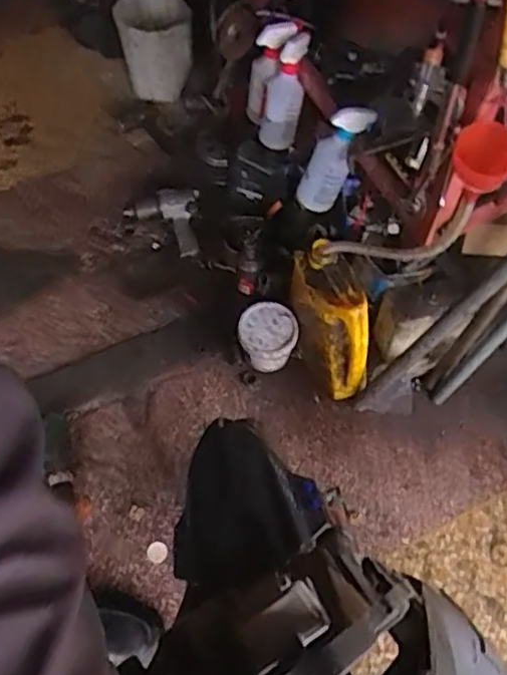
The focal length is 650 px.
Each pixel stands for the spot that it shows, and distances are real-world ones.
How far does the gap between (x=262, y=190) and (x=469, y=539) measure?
868 millimetres

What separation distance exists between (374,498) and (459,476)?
0.182 m

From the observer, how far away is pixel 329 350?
49.11 inches

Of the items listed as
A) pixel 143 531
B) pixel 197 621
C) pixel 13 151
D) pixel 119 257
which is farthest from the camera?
pixel 13 151

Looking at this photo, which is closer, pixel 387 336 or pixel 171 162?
pixel 387 336

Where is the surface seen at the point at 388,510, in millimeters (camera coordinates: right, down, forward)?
(265, 340, 1272)

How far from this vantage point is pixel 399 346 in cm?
133.6

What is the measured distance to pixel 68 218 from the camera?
1661 millimetres

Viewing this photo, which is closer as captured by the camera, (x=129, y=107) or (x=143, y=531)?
(x=143, y=531)

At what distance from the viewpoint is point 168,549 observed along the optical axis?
3.989ft

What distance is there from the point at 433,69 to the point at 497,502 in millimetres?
826

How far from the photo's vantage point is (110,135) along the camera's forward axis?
1.722m

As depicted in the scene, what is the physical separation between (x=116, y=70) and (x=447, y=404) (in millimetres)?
1233

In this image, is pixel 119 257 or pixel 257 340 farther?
pixel 119 257

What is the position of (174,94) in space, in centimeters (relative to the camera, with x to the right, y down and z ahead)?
(-20.6, -63.2, 171.1)

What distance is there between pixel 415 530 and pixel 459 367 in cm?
34.2

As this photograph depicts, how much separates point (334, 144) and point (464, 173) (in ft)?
1.264

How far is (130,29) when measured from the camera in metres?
1.632

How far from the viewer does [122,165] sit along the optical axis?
169.4 cm

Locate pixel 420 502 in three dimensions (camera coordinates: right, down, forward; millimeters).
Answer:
(330, 328, 1279)

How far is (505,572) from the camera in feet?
4.009

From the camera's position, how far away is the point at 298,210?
4.799 feet

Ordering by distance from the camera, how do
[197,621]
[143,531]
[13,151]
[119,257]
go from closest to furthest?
[197,621] → [143,531] → [119,257] → [13,151]
